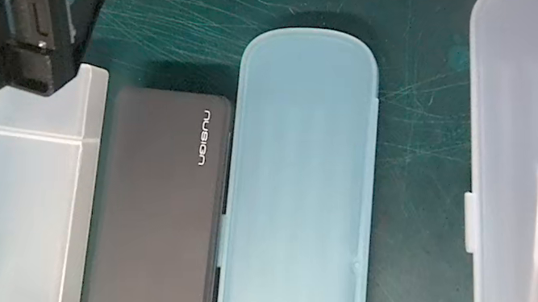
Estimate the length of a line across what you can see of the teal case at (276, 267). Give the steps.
Physical size ≈ 7.5 cm
Opposite edges: (221, 264), (366, 274)
Apparent size = sqrt((366 - 221)^2 + (274 - 264)^2) = 145 px
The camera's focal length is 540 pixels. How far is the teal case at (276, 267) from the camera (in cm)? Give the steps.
Distance from the camera = focal length * physical size / apparent size = 540 * 7.5 / 145 = 27.9 cm
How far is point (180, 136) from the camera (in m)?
0.297
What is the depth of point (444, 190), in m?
0.273
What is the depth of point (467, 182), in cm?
27.0
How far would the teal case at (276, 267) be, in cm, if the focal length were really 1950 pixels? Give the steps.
Distance from the camera = focal length * physical size / apparent size = 1950 * 7.5 / 145 = 100.9 cm
